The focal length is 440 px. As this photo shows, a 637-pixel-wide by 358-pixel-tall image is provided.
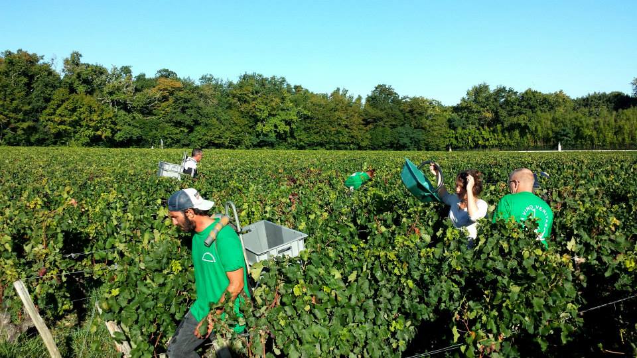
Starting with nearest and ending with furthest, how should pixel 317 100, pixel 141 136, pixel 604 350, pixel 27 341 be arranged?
1. pixel 604 350
2. pixel 27 341
3. pixel 141 136
4. pixel 317 100

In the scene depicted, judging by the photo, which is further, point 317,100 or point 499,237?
point 317,100

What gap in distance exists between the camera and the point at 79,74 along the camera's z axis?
64125 mm

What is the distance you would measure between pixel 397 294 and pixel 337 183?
268 inches

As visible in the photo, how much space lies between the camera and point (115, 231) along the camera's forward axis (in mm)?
4832

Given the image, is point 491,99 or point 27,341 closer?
point 27,341

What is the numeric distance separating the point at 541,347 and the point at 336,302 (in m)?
1.31

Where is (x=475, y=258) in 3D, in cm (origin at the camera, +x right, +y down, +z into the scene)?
(121, 61, 339)

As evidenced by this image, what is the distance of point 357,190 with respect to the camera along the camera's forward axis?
7828 mm

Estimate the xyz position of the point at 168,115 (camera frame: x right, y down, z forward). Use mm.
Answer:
(-21683, -9279, 63781)

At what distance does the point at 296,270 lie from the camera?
286 centimetres

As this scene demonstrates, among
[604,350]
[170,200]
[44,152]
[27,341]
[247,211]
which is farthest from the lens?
[44,152]

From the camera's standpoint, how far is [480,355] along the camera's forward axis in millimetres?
2859

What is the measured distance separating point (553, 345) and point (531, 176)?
4.53 ft

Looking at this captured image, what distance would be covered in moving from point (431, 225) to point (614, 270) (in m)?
1.58

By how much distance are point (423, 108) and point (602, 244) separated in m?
74.2

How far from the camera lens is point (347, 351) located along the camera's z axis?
2873 mm

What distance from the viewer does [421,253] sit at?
3498 millimetres

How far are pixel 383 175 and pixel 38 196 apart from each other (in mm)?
7993

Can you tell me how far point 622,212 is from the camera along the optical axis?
5.38 meters

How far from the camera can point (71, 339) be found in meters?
4.56

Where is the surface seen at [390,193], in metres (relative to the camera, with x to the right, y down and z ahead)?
(1.14, 0.24, 6.98)

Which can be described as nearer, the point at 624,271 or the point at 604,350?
the point at 604,350
